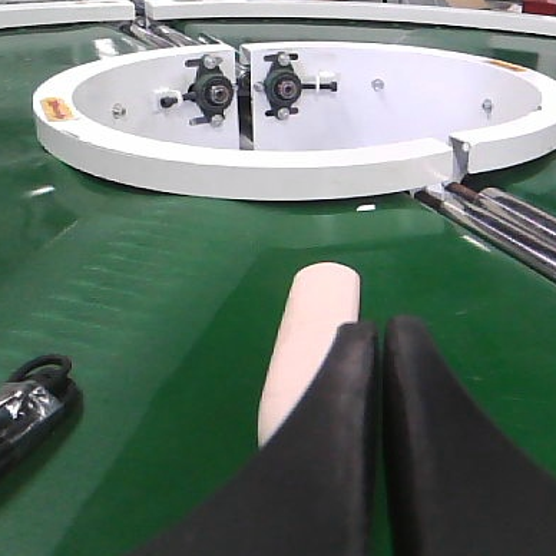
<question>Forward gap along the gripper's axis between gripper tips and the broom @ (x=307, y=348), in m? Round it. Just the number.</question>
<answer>0.18</answer>
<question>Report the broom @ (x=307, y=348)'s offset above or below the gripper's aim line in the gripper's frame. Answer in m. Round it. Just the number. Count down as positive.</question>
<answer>0.11</answer>
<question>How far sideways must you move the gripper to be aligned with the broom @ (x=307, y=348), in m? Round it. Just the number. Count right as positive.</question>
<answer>-0.03</answer>
